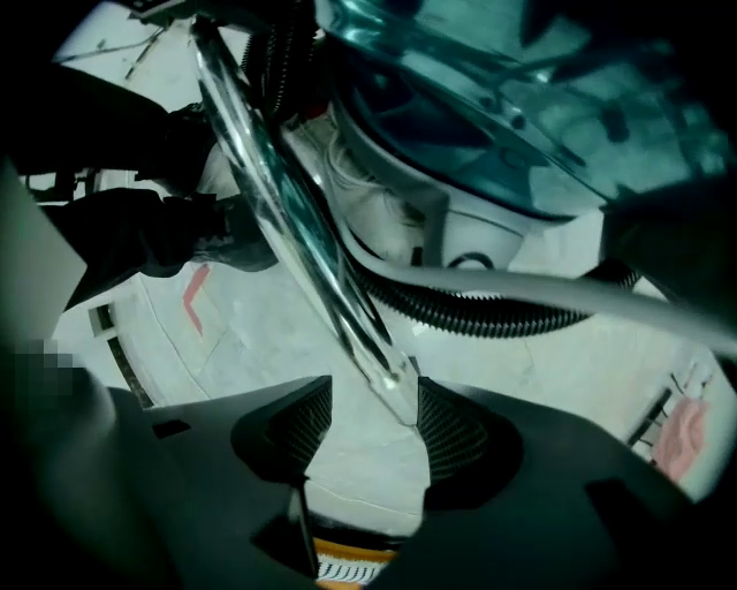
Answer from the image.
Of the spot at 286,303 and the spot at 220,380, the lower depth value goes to the spot at 286,303.
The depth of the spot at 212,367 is 30.4cm.
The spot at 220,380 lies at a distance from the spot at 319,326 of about 30.9cm.
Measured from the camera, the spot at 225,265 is 26.6cm away.
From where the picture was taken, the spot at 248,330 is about 28.0cm away.
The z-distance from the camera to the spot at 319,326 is 26.7cm.
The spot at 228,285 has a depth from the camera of 27.0cm.
